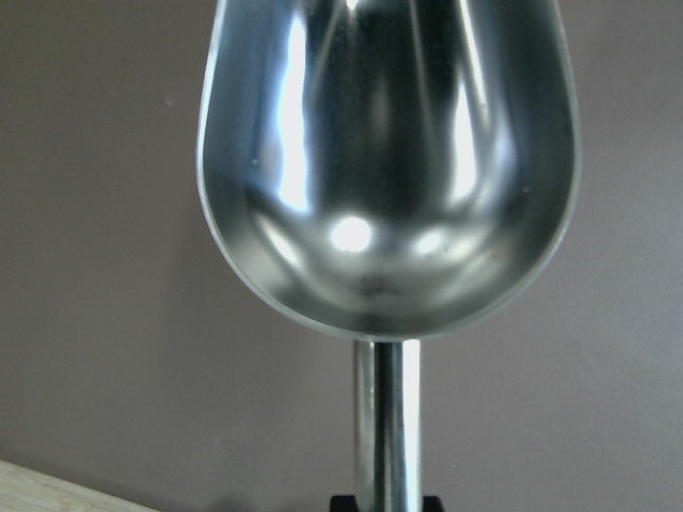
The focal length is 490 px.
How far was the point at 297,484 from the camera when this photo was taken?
1.191 ft

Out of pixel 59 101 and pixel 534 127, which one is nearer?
pixel 534 127

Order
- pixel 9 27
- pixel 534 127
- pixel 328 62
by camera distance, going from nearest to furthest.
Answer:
pixel 328 62 < pixel 534 127 < pixel 9 27

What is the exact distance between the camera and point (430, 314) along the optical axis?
129mm

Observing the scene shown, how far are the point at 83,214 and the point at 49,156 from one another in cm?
4.2

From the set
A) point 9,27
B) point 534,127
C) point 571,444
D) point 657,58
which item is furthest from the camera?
point 571,444

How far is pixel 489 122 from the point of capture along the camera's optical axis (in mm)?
135

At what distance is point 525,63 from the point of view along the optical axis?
0.535 ft

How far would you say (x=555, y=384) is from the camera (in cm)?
35.8

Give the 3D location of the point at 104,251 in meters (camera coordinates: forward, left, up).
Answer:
(0.325, 0.157, 0.002)

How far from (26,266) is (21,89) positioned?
11.3cm

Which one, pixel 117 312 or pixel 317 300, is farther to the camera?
pixel 117 312

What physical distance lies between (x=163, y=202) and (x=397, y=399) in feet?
0.835

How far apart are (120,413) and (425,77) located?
12.72 inches

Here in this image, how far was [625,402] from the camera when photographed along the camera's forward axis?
363 millimetres

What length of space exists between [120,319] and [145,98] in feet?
0.481

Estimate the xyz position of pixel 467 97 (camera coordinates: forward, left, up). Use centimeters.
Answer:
(13.2, -3.3, 4.2)

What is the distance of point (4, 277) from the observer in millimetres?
326

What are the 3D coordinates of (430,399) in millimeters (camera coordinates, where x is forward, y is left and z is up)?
(355, -63, -105)

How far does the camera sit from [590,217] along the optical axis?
1.100 ft

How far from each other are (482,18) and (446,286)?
0.241 feet

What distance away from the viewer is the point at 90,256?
12.82 inches

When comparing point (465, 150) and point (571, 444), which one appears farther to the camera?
point (571, 444)
